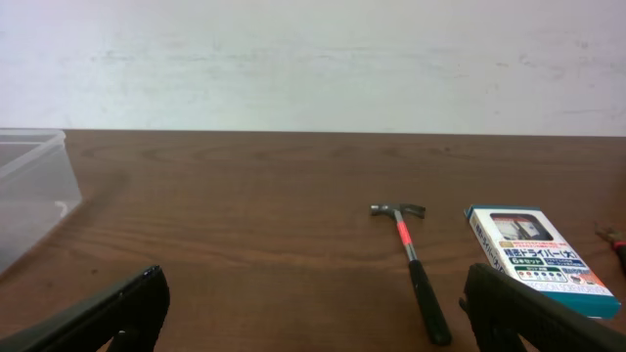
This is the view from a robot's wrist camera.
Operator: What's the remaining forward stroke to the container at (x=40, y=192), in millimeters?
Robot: 235 millimeters.
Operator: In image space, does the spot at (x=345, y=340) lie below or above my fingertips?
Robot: Below.
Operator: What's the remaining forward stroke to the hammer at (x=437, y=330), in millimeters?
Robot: 106 millimeters.
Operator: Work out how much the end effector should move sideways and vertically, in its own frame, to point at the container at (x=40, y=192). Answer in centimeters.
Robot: 30.1 centimeters left, 9.2 centimeters down.
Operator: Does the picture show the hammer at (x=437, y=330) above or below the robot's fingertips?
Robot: Below.
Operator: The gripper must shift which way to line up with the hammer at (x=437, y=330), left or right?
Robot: Right.
